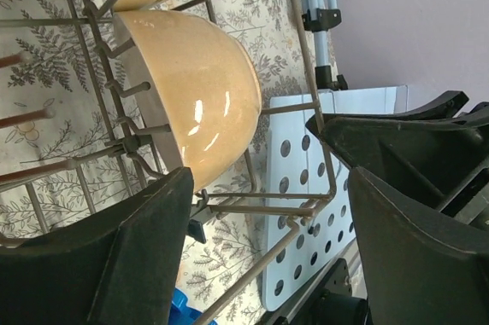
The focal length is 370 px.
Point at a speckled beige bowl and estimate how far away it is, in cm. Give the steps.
Position in the image: (188, 58)
Opposite edges: (169, 11), (225, 170)
Apparent size = sqrt((225 - 169)^2 + (170 - 11)^2) = 169 px
Physical size ≈ 9.4 cm
Distance = focal length * physical size / apparent size = 370 * 9.4 / 169 = 20.6 cm
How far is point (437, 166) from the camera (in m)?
0.217
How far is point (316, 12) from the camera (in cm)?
52.6
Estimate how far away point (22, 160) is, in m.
0.240
